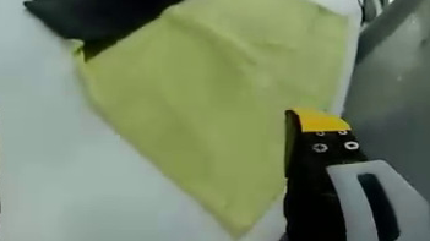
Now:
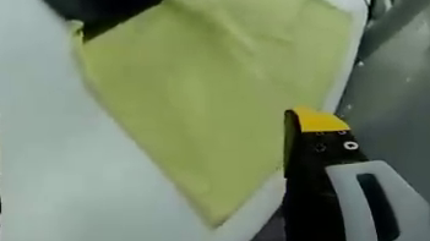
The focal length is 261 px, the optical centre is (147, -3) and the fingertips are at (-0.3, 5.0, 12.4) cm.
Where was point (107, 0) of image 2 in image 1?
[104, 17]
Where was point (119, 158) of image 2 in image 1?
[125, 171]
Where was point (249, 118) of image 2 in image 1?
[257, 127]
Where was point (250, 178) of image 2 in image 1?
[262, 189]
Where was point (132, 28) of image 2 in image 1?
[133, 44]
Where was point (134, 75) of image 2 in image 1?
[139, 91]
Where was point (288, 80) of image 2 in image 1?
[292, 87]
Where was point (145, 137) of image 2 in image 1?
[153, 151]
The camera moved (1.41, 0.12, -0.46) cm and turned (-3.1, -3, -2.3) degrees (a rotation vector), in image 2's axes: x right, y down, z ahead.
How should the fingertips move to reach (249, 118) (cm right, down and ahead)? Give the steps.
In image 1: (257, 127)
Lens distortion: too large to triangulate
Depth: about 20.6 cm
Right of the camera: about 9.3 cm
Down from the camera: about 11.0 cm
From the fingertips = (right, down, depth) - fingertips = (9.3, 11.0, 20.6) - (-0.3, 5.0, 12.4) = (9.6, 6.0, 8.2) cm
Is that point where the fingertips would close? no
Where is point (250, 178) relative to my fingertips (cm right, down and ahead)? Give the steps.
In image 1: (262, 189)
Lens distortion: too large to triangulate
Depth: about 15.7 cm
Right of the camera: about 8.2 cm
Down from the camera: about 14.4 cm
From the fingertips = (right, down, depth) - fingertips = (8.2, 14.4, 15.7) - (-0.3, 5.0, 12.4) = (8.5, 9.4, 3.3) cm
Is that point where the fingertips would close? no
